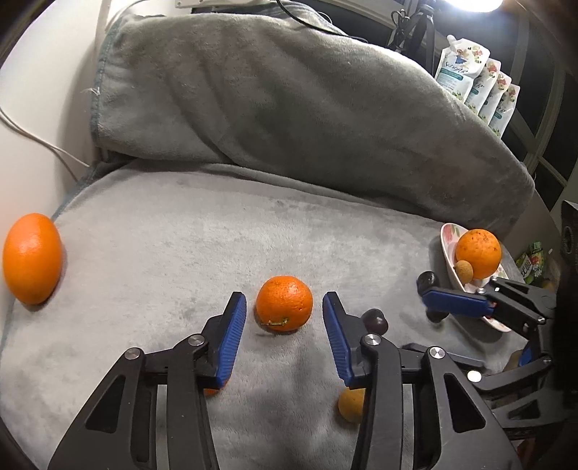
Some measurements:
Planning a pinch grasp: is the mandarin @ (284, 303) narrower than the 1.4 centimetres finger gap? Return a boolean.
False
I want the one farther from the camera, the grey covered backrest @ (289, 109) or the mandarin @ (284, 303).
The grey covered backrest.
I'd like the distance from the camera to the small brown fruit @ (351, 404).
10.0 centimetres.
